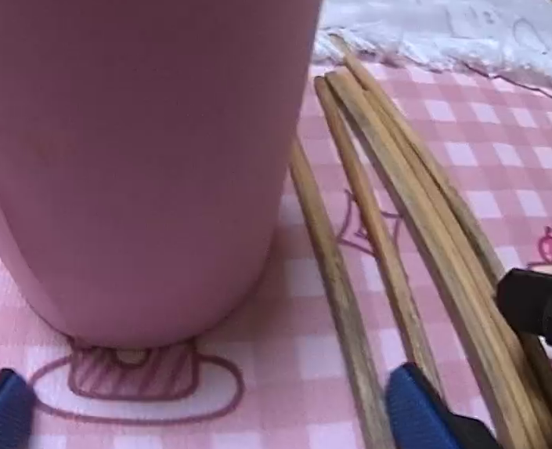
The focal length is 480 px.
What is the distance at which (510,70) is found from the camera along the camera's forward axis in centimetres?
21.8

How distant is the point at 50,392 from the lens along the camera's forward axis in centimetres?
10.9

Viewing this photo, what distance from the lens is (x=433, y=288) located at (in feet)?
0.470

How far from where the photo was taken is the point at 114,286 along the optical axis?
9.2 cm

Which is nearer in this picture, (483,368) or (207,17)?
(207,17)

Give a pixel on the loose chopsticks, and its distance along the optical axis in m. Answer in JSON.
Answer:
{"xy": [395, 273], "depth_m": 0.144}

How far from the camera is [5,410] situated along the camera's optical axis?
3.55 inches

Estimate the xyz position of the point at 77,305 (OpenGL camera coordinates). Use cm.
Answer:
(-4.3, -1.8, -9.9)

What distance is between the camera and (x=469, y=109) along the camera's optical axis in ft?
0.655

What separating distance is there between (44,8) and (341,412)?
11.2cm

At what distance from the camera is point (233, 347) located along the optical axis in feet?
0.410

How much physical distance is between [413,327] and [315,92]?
0.332 ft

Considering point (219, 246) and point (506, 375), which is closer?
point (219, 246)

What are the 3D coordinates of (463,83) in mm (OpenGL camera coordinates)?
(91, 67, -211)

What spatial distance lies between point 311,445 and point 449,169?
0.114 meters

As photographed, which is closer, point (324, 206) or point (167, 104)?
point (167, 104)

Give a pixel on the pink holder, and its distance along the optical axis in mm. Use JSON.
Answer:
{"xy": [108, 92], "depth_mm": 55}

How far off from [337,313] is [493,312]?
0.053m

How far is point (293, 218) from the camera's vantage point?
5.99 inches
